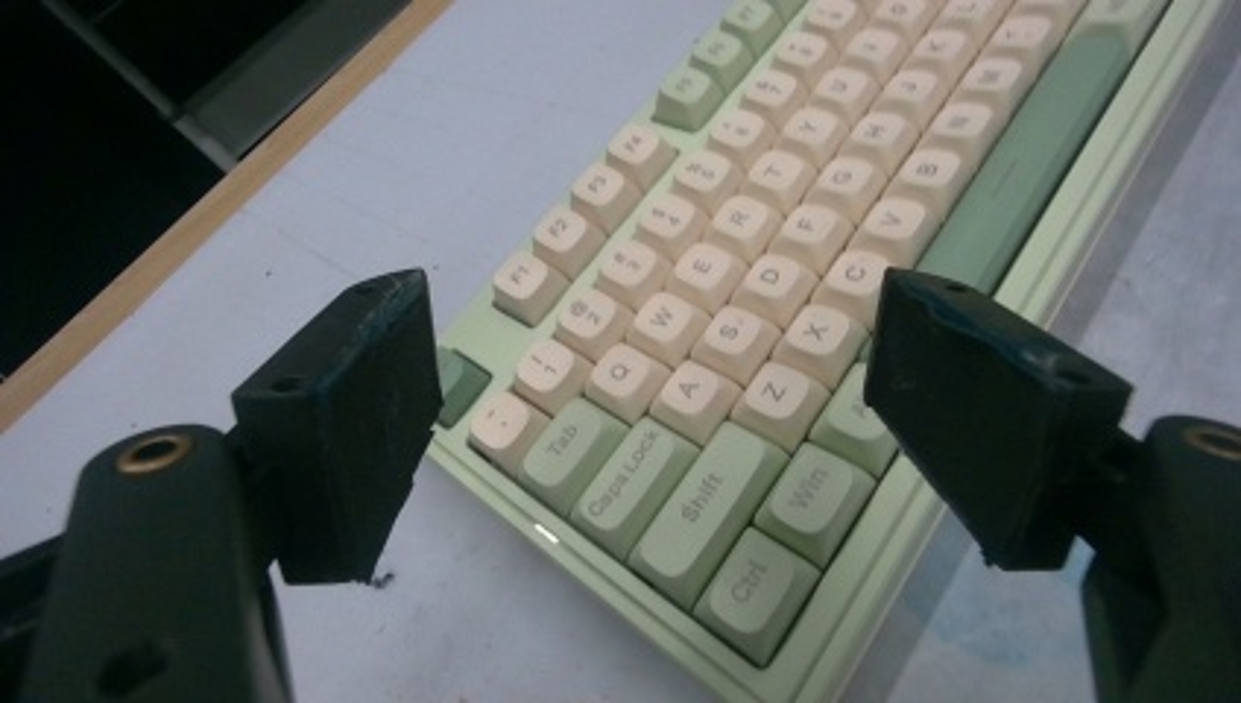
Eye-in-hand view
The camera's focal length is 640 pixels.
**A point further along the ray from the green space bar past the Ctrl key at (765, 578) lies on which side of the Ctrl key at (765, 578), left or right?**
left

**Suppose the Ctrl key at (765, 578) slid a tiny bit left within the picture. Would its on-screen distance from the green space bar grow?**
yes

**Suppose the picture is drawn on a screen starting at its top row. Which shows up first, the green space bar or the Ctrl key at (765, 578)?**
the green space bar

